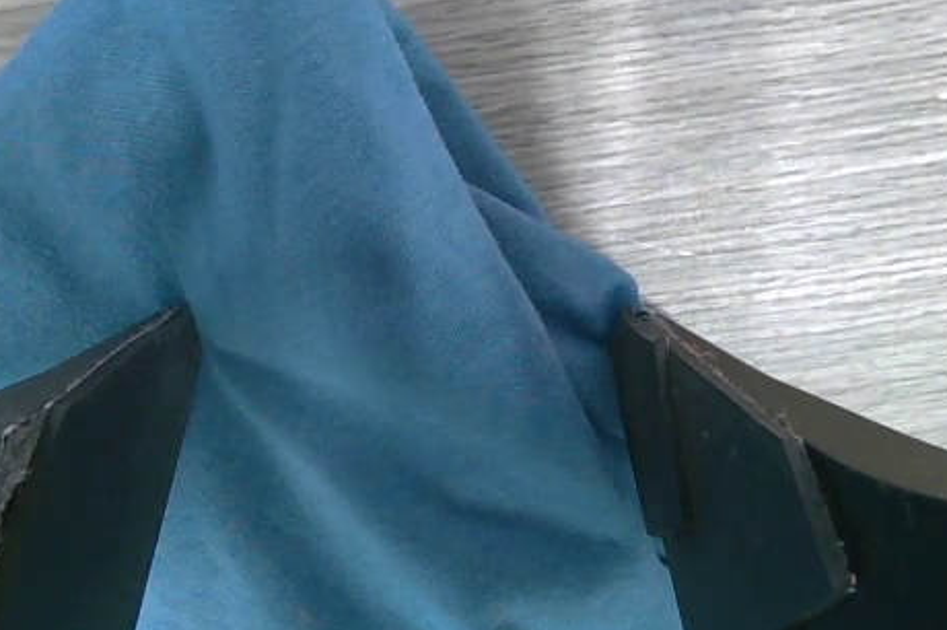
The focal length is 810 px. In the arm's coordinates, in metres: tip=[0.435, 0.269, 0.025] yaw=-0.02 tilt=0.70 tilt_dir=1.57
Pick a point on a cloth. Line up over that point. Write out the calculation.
Cloth: pixel (404, 544)
Spot straight below the gripper: (403, 337)
Error right in the picture ≈ 0.000 m
Error up in the picture ≈ -0.037 m
Picture right, in the arm's axes = (cos(yaw), sin(yaw)) = (cos(-0.02), sin(-0.02)) = (1.000, -0.020)
Picture up, in the arm's axes = (-sin(yaw), cos(yaw)) = (0.020, 1.000)
Move = error right × picture right + error up × picture up = 0.000 × (1.000, -0.020) + (-0.037) × (0.020, 1.000) = (-0.001, -0.037) m
Target = tip + move = (0.435, 0.269) + (-0.001, -0.037) = (0.434, 0.232) m
Length of the move = √((-0.001)² + (-0.037)²) = 0.037 m
Lined up before the move (within 0.02 m)? 0.037 ≥ 0.02, so no
